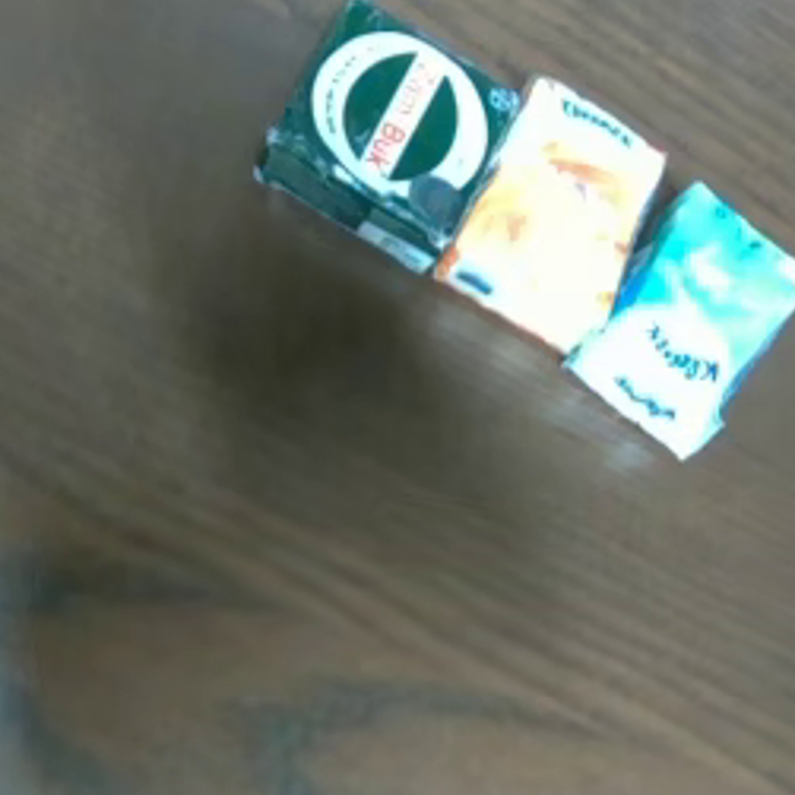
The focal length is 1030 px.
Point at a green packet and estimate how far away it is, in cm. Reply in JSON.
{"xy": [381, 140], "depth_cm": 30.5}
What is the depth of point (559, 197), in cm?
31.2
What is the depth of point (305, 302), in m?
0.312
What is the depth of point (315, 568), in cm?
29.4
